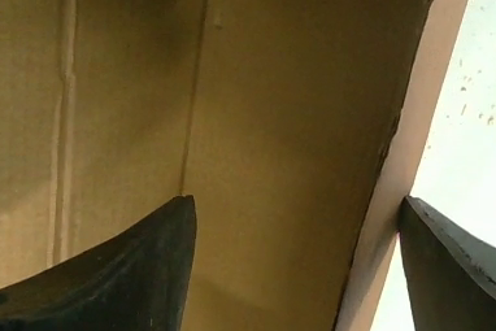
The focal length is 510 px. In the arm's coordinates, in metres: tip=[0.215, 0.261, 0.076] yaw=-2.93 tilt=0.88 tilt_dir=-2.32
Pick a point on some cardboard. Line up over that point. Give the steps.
Cardboard: at (260, 79)
Spot straight below the gripper: (297, 206)
Gap right in the image ≈ 0.006 m (measured in the arm's xy plane; from this camera angle, the point appears left of the landing spot)
Gap up in the image ≈ 0.032 m
Image right, in the arm's axes = (cos(yaw), sin(yaw)) = (cos(-2.93), sin(-2.93)) = (-0.978, -0.210)
Image up, in the arm's axes = (-sin(yaw), cos(yaw)) = (0.210, -0.978)
Move = gap right · image right + gap up · image up = 0.006 · (-0.978, -0.210) + 0.032 · (0.210, -0.978) = (0.001, -0.033) m
Target = tip + move = (0.215, 0.261) + (0.001, -0.033) = (0.216, 0.228) m
Length of the move = √(0.001² + (-0.033)²) = 0.033 m
Lined up already (within 0.02 m)? 0.033 ≥ 0.02, so no
